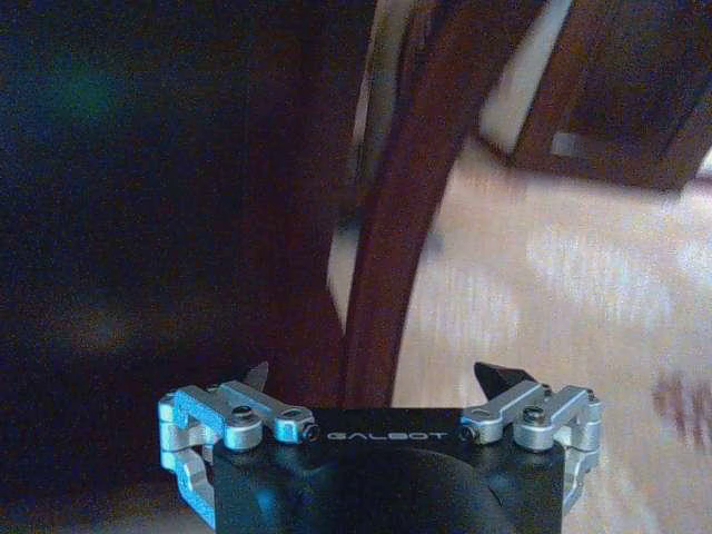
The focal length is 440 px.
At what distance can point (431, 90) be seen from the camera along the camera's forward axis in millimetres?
365

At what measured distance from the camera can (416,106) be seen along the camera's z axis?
375 mm

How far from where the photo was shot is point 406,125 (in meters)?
0.384

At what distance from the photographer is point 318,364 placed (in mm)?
785

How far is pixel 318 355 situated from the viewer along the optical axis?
79.8 centimetres
